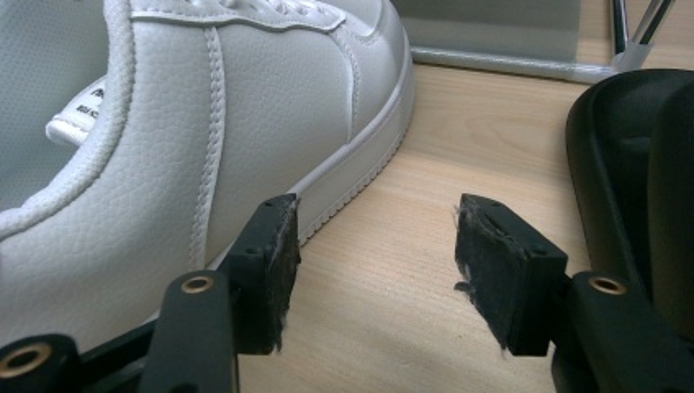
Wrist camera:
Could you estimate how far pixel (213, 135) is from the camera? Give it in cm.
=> 9.6 centimeters
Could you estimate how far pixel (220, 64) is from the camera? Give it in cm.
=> 9.8 centimeters
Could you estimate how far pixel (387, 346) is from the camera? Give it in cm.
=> 12.6 centimeters
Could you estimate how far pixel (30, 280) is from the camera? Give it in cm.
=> 7.1 centimeters
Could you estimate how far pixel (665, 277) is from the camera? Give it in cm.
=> 9.5 centimeters
